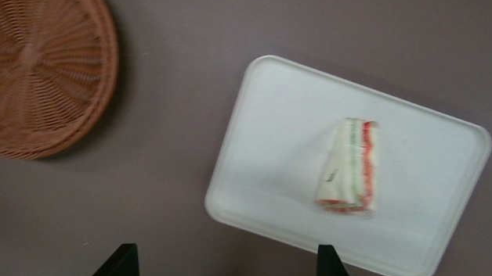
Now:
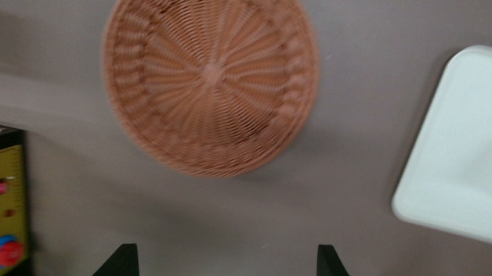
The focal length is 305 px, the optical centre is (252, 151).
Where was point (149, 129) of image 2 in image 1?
out of view
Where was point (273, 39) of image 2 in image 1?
[89, 31]
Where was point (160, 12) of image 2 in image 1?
out of view
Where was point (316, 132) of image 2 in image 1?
[133, 125]
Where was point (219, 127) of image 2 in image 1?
[35, 111]
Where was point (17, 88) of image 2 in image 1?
out of view
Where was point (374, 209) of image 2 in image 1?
[190, 209]
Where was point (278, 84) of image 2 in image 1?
[94, 73]
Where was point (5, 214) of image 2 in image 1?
out of view
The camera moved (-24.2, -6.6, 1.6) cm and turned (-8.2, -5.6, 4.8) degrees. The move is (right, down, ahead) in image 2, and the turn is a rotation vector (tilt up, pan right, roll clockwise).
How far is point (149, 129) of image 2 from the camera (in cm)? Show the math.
Match in image 1: out of view, so can't triangulate
Depth ≈ 45.3 cm
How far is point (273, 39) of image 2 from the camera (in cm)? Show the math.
Match in image 1: (89, 31)
Lens distortion: small
With the camera's turn undone = (89, 31) rotated by (8.2, 5.6, -4.8) degrees = (105, -2)
Shift in x = 105 - 273 = -168 px
Pixels from centre = 105 - 252 = -147 px
Depth = (focal length * move right - pixels from centre * move ahead) / shift = (305 * (-24.2) - (-147) * 1.6) / (-168) = (-7381 - (-235.2)) / (-168) = -7145.8 / (-168) = 42.5 cm
